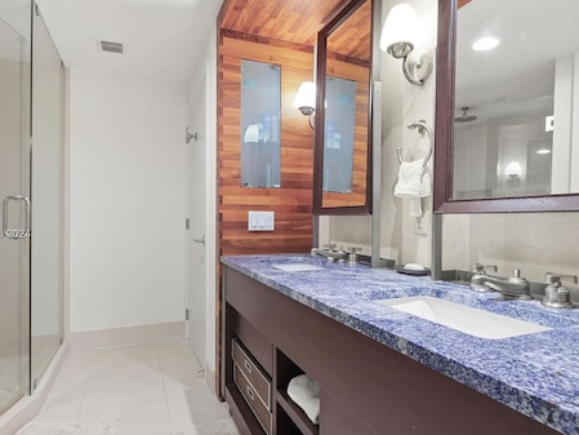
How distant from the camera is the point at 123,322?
3.14 m

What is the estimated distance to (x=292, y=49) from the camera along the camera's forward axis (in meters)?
2.32

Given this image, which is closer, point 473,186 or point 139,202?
point 473,186

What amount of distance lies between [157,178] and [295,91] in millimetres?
1615

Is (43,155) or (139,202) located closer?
(43,155)

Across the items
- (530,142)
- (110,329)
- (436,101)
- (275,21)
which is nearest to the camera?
(530,142)

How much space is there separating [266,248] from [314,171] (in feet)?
1.76

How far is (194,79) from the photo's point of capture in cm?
309

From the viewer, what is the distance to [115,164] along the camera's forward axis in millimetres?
3135

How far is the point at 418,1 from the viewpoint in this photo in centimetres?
156

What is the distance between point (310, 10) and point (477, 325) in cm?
170

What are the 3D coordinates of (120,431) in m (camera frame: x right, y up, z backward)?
(-0.86, -1.09, -1.81)

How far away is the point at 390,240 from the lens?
1715 mm

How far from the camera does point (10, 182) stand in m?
2.06

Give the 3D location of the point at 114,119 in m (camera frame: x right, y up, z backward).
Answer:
(-1.49, 0.82, -3.13)

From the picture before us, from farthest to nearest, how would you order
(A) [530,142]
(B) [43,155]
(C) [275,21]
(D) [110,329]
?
(D) [110,329] → (B) [43,155] → (C) [275,21] → (A) [530,142]

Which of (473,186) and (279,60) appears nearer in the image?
(473,186)

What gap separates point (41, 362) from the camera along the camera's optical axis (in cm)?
231

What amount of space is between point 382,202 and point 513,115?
74 centimetres

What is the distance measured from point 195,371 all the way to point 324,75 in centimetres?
214

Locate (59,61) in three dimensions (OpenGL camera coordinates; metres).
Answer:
(-1.73, 1.17, -2.79)

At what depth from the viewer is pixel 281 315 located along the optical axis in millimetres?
1236

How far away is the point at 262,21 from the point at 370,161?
3.34ft
